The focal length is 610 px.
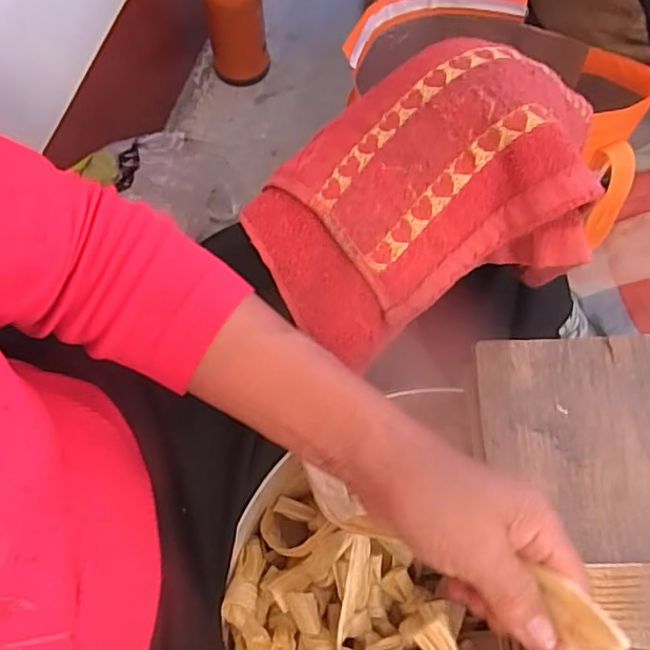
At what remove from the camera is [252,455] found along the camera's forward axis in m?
0.388

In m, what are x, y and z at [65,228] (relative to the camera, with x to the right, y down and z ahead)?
(-0.128, -0.047, 0.298)

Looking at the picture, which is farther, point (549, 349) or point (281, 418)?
point (549, 349)

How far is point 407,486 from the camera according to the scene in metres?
0.267

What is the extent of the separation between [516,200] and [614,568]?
0.705ft

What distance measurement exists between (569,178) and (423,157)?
0.258 feet

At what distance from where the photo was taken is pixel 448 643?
27.1 centimetres

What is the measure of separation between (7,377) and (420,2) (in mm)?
503

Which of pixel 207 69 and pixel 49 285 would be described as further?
pixel 207 69

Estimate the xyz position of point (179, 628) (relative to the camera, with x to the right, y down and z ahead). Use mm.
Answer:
(-84, 176, 350)

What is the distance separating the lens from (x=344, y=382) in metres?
0.294

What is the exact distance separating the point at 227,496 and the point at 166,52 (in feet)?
2.193

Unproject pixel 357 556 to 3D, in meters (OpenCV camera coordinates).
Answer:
(0.019, 0.139, 0.363)

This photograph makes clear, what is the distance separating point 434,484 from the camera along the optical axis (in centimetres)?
26.2

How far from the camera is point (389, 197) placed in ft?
1.108

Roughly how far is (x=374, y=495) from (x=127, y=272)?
16.3 cm

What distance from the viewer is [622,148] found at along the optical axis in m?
0.554

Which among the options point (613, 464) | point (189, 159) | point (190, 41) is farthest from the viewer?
point (190, 41)

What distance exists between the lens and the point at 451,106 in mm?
332

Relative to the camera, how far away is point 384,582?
16.39 inches

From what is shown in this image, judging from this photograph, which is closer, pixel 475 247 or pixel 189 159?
pixel 475 247

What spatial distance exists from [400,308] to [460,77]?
0.133m

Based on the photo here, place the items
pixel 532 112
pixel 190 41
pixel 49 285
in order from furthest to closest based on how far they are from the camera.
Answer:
pixel 190 41 > pixel 532 112 > pixel 49 285
